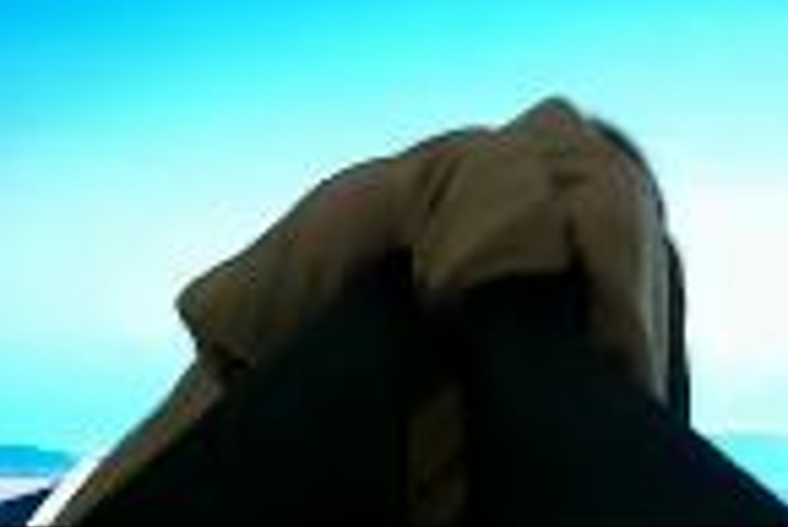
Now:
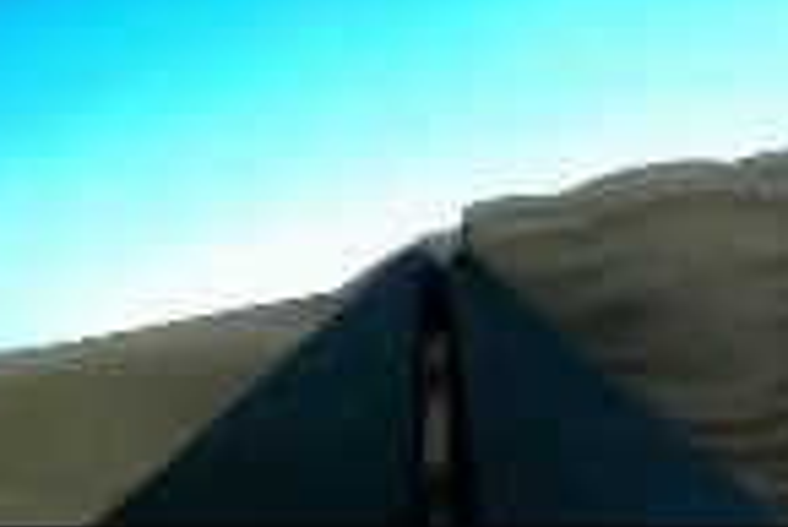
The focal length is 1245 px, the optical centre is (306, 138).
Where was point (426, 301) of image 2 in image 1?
on the gripper
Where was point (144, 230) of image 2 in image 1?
[28, 180]
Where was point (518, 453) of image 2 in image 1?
on the gripper
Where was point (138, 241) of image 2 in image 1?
[22, 192]
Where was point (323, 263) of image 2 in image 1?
[226, 223]
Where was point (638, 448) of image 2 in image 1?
on the gripper
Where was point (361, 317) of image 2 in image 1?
on the gripper
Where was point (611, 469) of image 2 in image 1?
on the gripper
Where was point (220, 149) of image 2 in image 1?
[115, 88]
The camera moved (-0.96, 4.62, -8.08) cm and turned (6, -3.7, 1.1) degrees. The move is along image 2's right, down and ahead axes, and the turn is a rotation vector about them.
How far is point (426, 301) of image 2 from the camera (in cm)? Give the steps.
Match in image 1: it moves with the camera, so can't triangulate
Estimated depth ≈ 14.8 cm
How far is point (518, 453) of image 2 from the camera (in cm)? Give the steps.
Match in image 1: it moves with the camera, so can't triangulate
Estimated depth ≈ 11.1 cm
